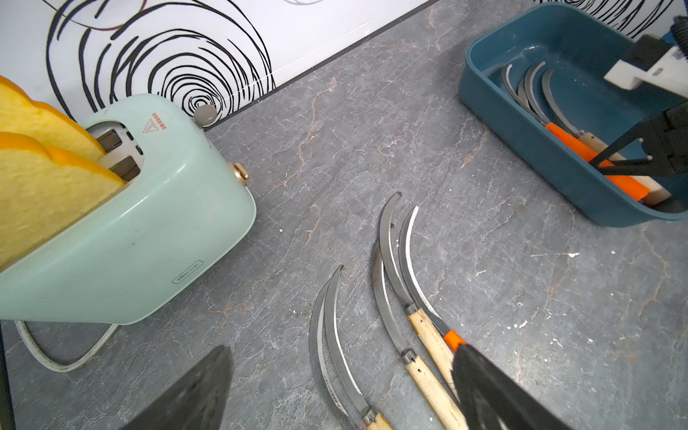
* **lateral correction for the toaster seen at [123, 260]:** Left.
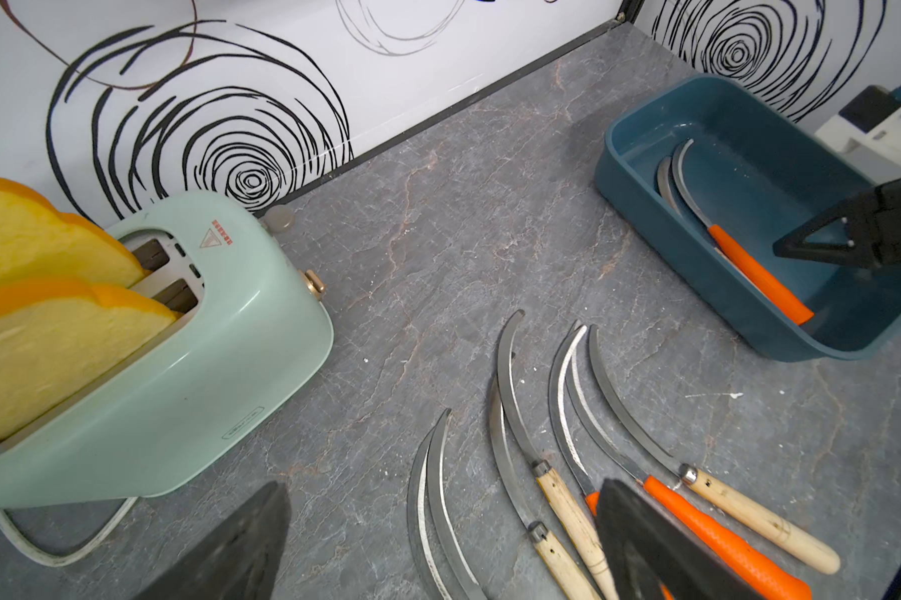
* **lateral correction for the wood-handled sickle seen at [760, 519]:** Right.
